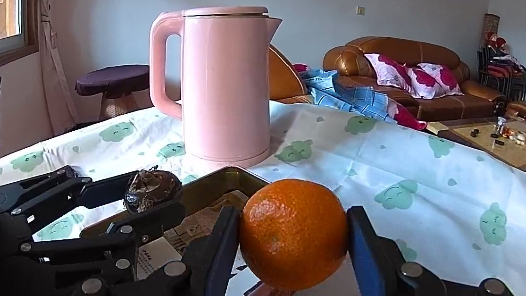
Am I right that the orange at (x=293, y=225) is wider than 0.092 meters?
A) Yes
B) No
B
